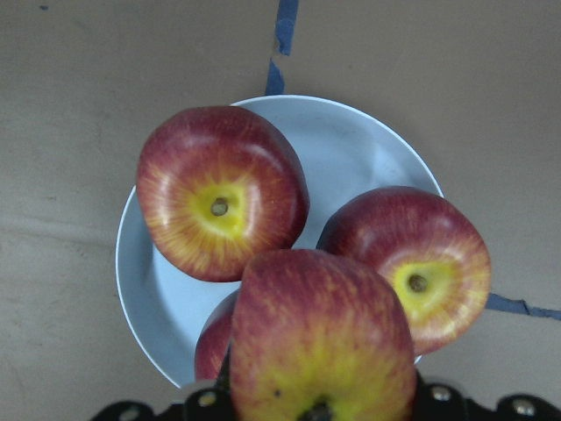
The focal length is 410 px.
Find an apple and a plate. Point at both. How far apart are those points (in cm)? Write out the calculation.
Apple: at (223, 190), depth ≈ 16.1 cm
Plate: at (349, 153), depth ≈ 22.5 cm
Difference across the image ≈ 6.5 cm
Depth difference = 22.5 − 16.1 = 6.4 cm
Distance = √(difference across the image² + depth difference²) = √(6.5² + 6.4²) = 9.1 cm
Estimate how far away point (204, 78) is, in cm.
22.2
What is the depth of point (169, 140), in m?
0.160
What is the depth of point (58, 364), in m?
0.248
